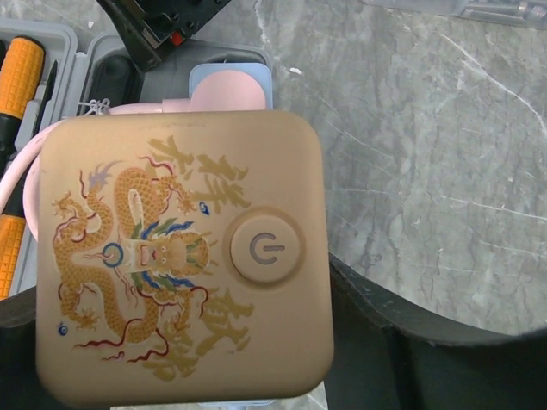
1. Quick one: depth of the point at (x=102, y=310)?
Close to 0.063 meters.
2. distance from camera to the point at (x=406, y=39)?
0.257 meters from the camera.
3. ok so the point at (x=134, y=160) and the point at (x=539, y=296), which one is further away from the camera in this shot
The point at (x=539, y=296) is the more distant one.
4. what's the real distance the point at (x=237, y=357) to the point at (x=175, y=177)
approx 0.034 meters
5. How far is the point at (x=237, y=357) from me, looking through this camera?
The camera is 0.065 meters from the point at (x=237, y=357).
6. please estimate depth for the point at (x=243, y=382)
That's 0.065 meters.
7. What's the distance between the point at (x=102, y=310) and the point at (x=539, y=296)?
Around 0.257 meters, point to point.
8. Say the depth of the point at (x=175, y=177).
It's roughly 0.068 meters from the lens.
